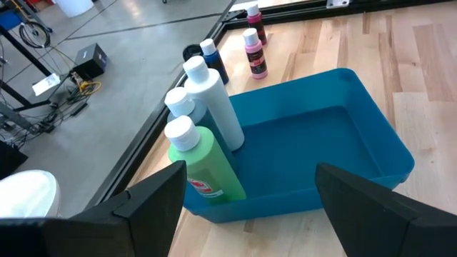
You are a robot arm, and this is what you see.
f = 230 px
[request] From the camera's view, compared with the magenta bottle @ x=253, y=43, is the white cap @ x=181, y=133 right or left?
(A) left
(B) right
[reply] A
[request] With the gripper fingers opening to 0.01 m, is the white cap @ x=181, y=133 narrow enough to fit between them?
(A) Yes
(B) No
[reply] B
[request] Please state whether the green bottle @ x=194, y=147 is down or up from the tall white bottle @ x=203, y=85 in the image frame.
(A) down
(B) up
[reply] A
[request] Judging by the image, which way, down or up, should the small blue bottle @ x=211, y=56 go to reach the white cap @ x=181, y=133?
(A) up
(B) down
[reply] B
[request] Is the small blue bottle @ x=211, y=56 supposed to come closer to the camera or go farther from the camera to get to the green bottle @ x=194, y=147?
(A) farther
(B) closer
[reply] B
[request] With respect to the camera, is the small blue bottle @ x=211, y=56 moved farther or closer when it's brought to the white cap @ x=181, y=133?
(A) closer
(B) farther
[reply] A
